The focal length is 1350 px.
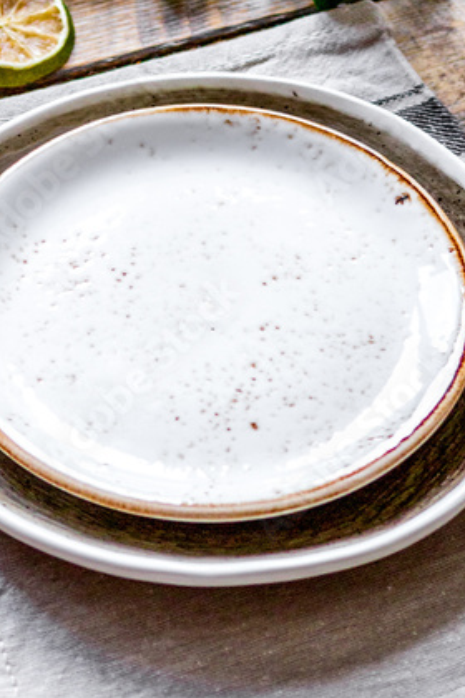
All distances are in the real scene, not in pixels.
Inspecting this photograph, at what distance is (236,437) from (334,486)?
0.06m

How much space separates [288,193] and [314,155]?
3cm

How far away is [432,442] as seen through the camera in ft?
2.10

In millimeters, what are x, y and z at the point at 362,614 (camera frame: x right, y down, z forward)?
(57, 114, 608)

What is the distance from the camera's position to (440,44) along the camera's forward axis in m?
0.85

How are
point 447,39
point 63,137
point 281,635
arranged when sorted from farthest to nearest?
point 447,39, point 63,137, point 281,635

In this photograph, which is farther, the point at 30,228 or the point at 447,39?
the point at 447,39

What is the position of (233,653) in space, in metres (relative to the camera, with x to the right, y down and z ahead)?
(0.00, 0.13, 0.60)

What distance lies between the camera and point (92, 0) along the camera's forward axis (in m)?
0.87

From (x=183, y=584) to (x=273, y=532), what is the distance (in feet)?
0.17

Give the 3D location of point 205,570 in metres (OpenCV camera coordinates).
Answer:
(-0.01, 0.09, 0.58)

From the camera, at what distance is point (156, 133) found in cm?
73

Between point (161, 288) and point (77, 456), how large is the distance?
11 centimetres

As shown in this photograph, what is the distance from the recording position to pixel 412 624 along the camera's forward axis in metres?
0.61

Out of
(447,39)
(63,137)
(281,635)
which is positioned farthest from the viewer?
(447,39)

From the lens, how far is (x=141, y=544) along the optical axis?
0.60 metres

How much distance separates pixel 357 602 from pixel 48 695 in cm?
14

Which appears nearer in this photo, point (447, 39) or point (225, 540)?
point (225, 540)

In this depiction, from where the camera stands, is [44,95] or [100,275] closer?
[100,275]

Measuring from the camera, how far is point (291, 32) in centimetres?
84

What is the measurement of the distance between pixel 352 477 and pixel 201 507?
0.22 feet

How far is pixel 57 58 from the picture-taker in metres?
0.83

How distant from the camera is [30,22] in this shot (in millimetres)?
834
